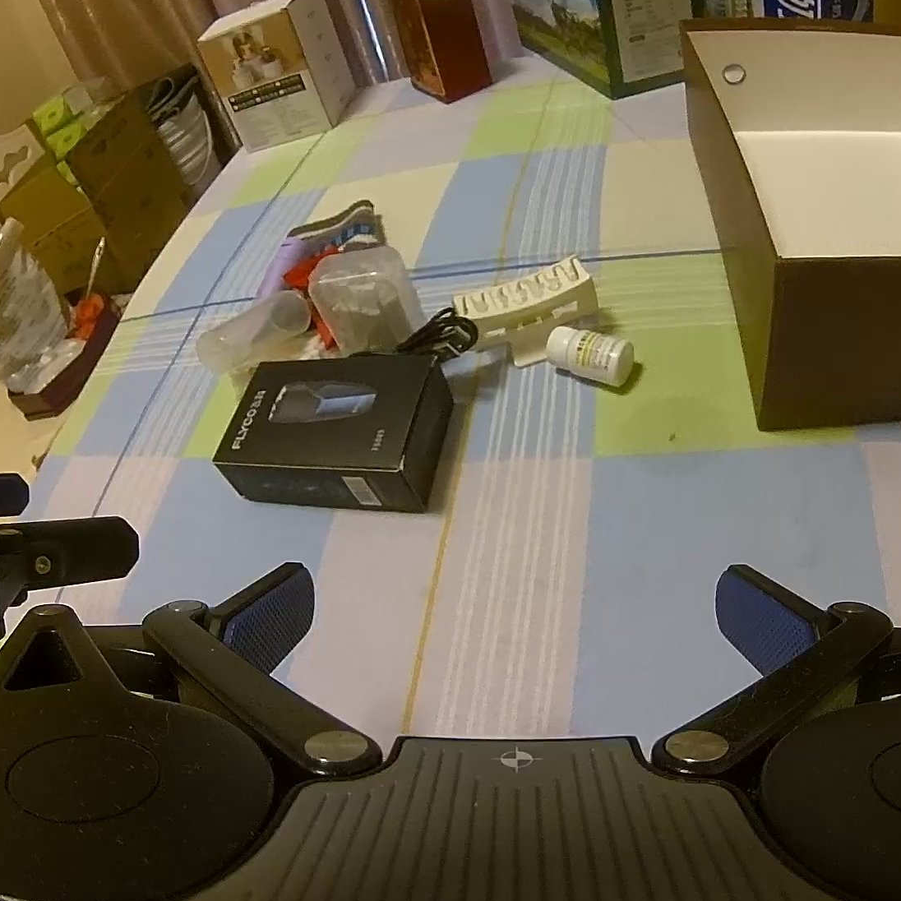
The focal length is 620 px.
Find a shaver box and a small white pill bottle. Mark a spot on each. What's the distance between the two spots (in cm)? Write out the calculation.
Shaver box: at (350, 433), depth: about 31.8 cm
Small white pill bottle: at (592, 355), depth: about 34.6 cm
Offset in the image plane: about 13.7 cm
Depth offset = 34.6 - 31.8 = 2.8 cm
Total distance = sqrt(offset in the image plane^2 + depth offset^2) = sqrt(13.7^2 + 2.8^2) = 14.0 cm
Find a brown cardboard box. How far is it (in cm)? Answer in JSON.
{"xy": [894, 296], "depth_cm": 22.7}
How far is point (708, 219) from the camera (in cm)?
43.7
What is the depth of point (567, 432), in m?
0.345
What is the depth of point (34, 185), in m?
0.911
